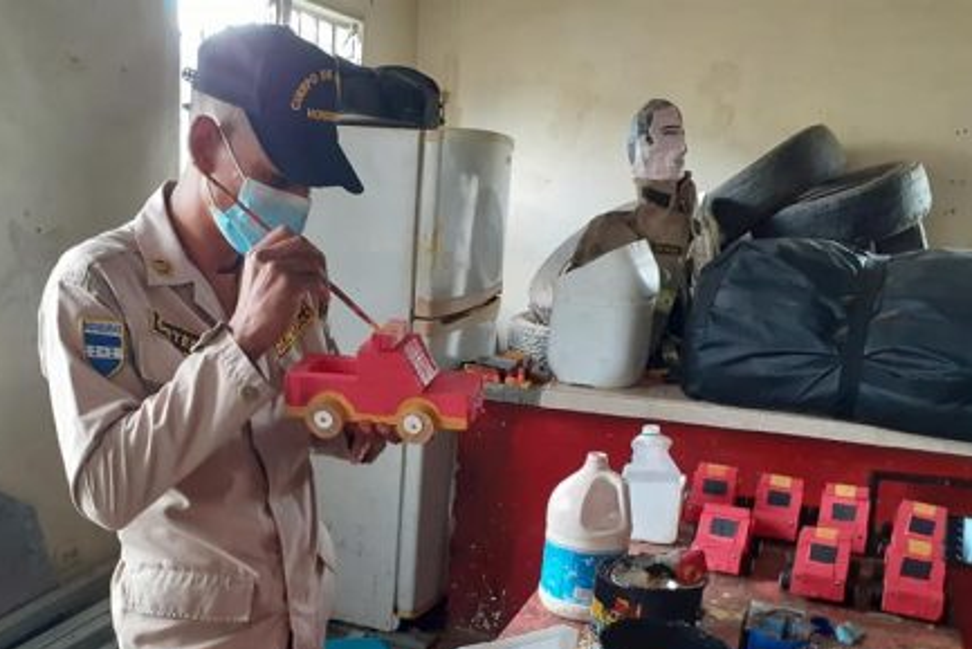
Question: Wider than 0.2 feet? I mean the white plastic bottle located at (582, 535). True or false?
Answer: true

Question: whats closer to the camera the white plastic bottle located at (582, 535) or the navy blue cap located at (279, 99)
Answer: the navy blue cap

